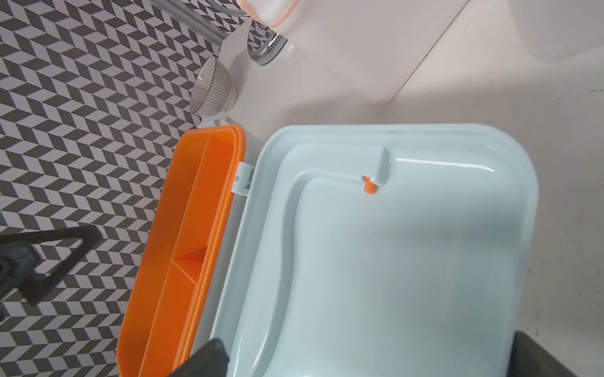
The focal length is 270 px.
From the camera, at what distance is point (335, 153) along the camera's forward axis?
15.1 centimetres

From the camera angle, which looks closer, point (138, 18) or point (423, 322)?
point (423, 322)

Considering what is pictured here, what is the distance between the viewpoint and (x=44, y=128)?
0.608m

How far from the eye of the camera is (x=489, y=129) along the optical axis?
0.084m

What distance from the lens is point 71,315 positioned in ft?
2.026

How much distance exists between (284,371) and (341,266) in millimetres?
62

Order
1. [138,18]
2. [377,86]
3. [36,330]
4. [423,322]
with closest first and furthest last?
[423,322]
[377,86]
[36,330]
[138,18]

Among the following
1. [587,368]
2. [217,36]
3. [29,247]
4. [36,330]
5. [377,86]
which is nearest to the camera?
[587,368]

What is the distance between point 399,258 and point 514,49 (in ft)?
0.615

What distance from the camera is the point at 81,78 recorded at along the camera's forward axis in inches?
25.31

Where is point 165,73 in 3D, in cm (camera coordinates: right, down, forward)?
(-32.4, -26.1, 73.7)

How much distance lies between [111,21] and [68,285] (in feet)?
1.709

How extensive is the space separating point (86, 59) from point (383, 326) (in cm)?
77.5

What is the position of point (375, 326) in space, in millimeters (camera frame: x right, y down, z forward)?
(32, 56, 113)

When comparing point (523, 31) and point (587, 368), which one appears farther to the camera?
point (523, 31)

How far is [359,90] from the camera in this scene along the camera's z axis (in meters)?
0.252

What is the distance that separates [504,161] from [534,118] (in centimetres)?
12.4

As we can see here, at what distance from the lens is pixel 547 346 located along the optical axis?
0.132 m

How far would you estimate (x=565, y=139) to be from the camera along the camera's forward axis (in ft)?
0.487

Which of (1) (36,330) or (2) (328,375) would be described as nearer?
(2) (328,375)

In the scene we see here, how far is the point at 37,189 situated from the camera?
23.59 inches

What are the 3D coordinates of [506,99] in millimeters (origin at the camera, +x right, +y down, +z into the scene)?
(150, -61, 180)

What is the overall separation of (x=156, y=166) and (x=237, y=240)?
0.626 meters
